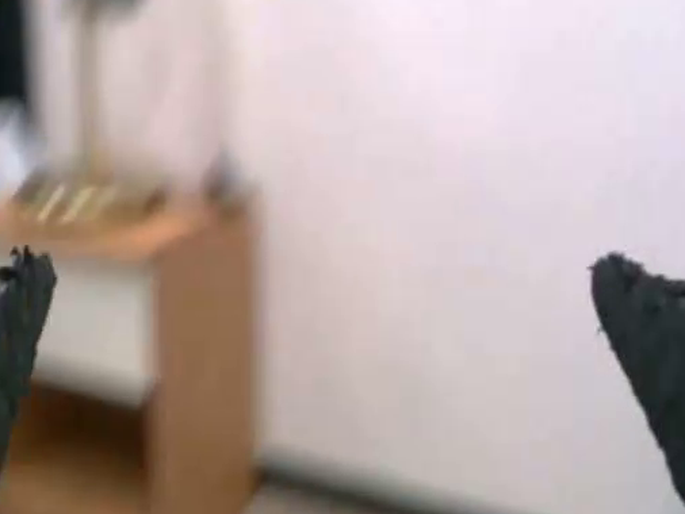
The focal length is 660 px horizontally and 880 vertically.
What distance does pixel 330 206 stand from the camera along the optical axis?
3.789 feet

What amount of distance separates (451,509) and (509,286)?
319 millimetres

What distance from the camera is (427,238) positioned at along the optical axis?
111.2cm

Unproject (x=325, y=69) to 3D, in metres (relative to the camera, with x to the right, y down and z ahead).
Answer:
(-0.031, -0.236, 1.122)

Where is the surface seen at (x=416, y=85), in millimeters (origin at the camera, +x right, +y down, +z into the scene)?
(114, -204, 1080)

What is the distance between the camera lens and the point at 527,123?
1037 millimetres

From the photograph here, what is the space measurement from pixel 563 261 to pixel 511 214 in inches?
3.73

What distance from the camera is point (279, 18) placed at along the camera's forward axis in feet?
3.719

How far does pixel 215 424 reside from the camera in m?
1.088

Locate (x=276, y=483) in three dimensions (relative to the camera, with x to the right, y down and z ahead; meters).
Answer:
(-0.130, 0.333, 1.279)

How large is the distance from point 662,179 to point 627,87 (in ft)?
0.362

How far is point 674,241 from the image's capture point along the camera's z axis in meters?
1.000

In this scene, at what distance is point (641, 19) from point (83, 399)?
1.101 metres

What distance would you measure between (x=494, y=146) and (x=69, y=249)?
0.650 metres

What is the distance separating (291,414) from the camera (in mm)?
1240

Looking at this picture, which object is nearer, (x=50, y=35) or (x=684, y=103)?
(x=684, y=103)

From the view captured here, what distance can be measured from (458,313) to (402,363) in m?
0.118

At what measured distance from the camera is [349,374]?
3.907 ft

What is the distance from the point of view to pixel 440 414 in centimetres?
115.0

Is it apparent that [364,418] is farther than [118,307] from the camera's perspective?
Yes
